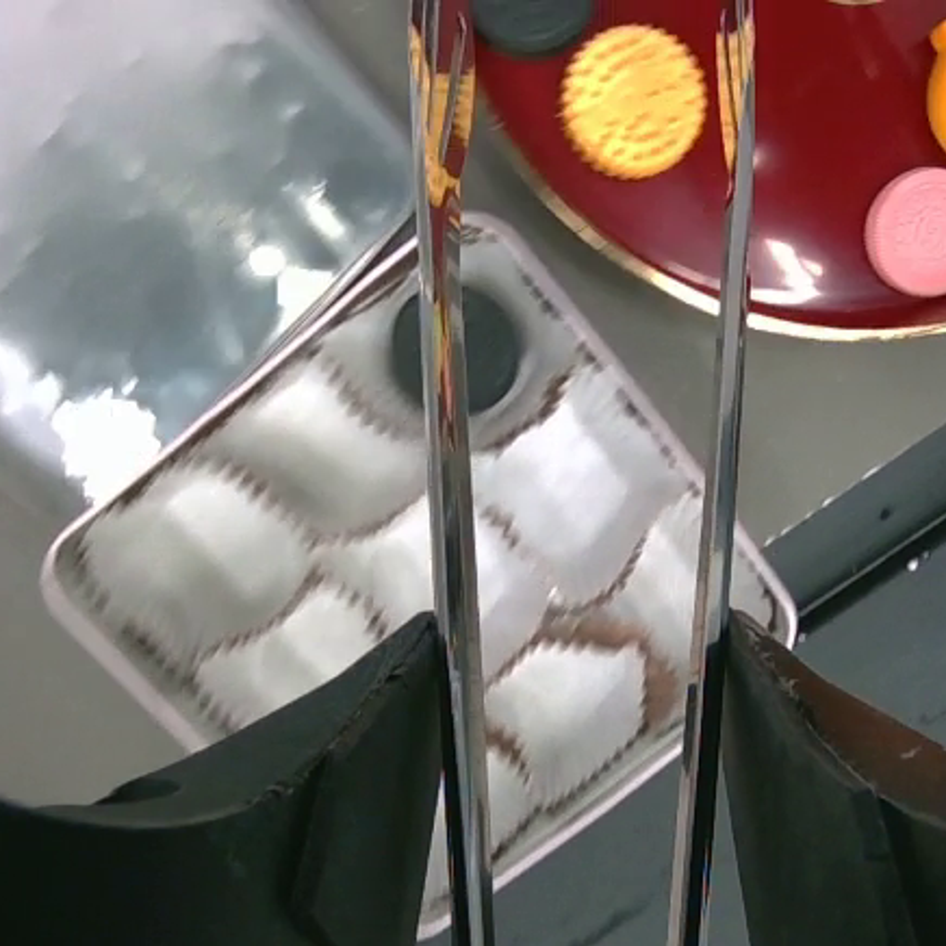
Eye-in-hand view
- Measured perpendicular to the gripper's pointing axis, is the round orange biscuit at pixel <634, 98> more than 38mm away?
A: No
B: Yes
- A
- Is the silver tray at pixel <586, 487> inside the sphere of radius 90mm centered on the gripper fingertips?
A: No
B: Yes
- A
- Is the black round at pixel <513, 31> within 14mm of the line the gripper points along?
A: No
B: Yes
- A
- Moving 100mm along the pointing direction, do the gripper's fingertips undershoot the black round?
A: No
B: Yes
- B
